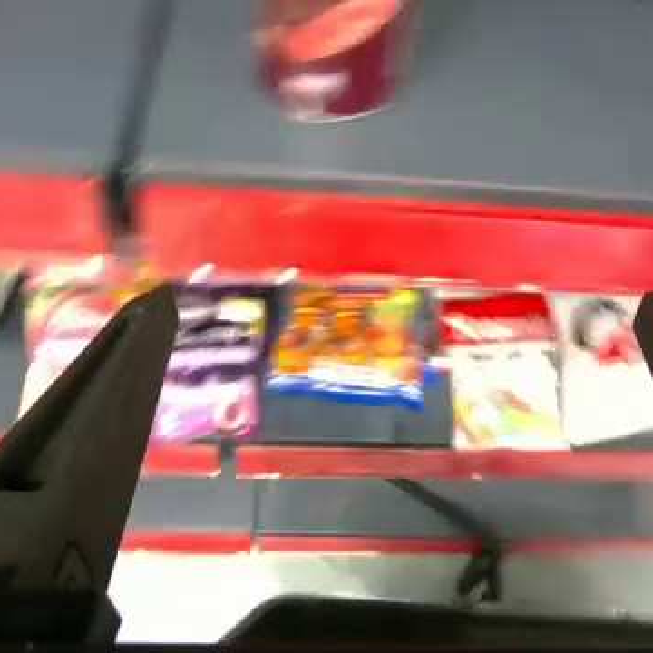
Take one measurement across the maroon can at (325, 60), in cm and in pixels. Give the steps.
True span ≈ 5.9 cm
Endpoints: (260, 60), (407, 60)
Span in pixels = 407 - 260 = 147 px
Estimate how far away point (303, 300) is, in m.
0.615
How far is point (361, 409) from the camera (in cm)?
60.5
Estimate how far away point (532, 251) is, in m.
0.250
